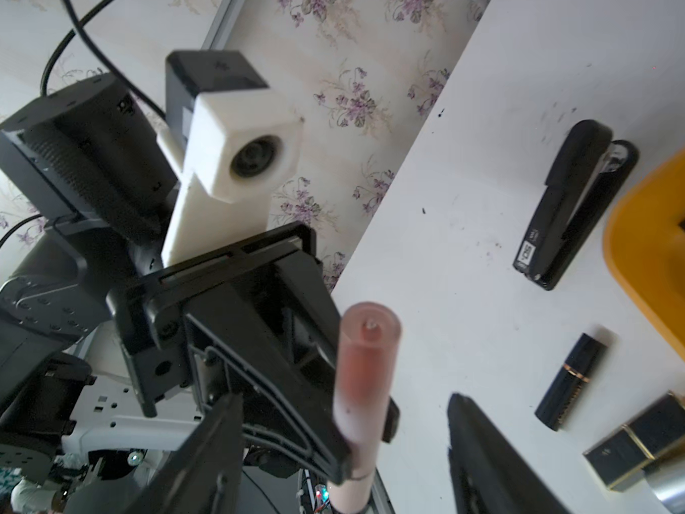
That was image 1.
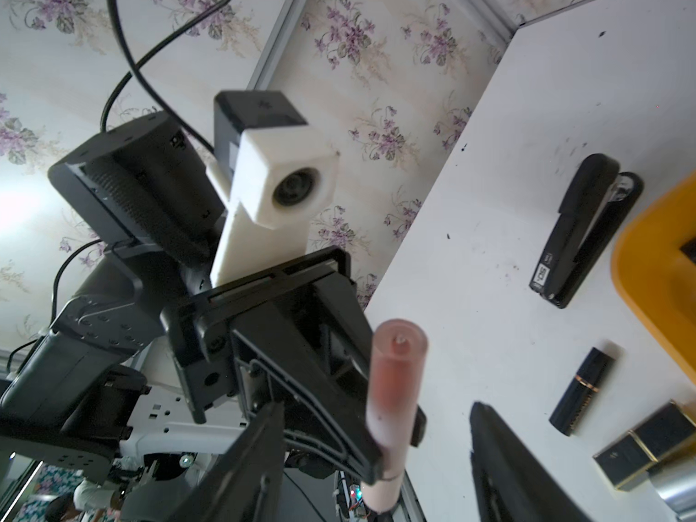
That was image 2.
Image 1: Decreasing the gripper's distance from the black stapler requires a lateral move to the right.
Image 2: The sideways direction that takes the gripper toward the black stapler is right.
